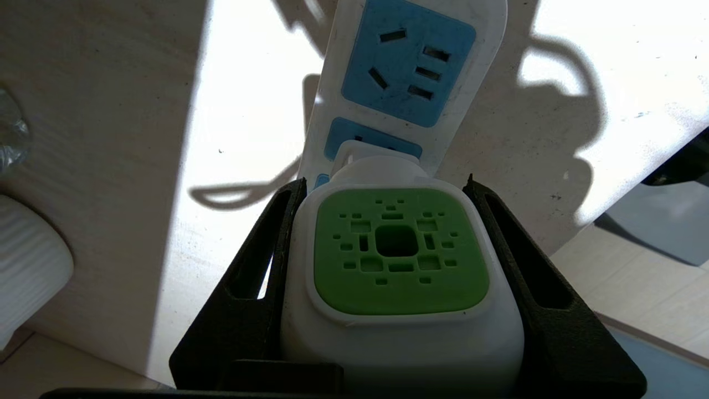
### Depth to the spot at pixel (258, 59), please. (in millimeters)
160 millimeters or so.

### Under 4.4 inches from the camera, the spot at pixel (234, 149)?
no

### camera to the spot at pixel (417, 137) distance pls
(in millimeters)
Roughly 140 millimeters from the viewpoint.

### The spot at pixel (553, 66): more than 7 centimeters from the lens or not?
yes

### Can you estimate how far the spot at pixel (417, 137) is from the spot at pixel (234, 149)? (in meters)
Approximately 0.103 meters.

